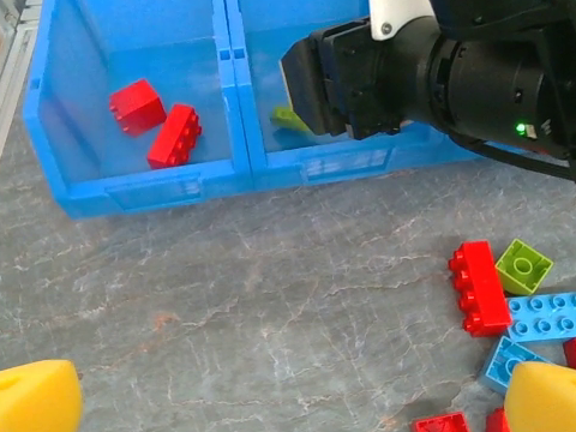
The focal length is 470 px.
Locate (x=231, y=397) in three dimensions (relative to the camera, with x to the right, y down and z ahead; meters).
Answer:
(-0.040, 0.129, 0.335)

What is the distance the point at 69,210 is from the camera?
37.3 centimetres

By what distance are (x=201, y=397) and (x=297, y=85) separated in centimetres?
22.6

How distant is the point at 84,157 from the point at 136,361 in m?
0.177

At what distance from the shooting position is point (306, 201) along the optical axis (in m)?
0.412

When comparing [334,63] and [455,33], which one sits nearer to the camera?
[455,33]

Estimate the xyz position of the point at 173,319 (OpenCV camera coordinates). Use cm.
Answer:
(-8.9, 8.0, 36.5)

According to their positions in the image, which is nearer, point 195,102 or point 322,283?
point 322,283

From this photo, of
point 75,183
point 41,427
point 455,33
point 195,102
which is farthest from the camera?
point 195,102

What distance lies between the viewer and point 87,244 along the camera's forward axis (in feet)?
1.316

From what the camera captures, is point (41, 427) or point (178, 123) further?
point (178, 123)

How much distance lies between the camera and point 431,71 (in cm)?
22.5

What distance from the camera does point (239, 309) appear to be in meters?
0.367

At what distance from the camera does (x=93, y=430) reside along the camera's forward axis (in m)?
0.329

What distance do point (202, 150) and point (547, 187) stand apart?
0.310 meters

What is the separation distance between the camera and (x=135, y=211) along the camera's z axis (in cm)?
38.9

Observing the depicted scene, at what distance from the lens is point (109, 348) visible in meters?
0.356

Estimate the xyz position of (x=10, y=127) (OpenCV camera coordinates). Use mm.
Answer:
(-282, -89, 472)

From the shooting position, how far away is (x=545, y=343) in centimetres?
34.0

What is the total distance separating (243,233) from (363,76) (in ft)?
0.609

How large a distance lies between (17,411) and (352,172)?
1.096 ft

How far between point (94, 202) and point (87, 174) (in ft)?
0.139

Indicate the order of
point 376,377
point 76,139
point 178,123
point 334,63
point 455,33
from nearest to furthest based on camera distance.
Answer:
point 455,33 → point 334,63 → point 376,377 → point 76,139 → point 178,123
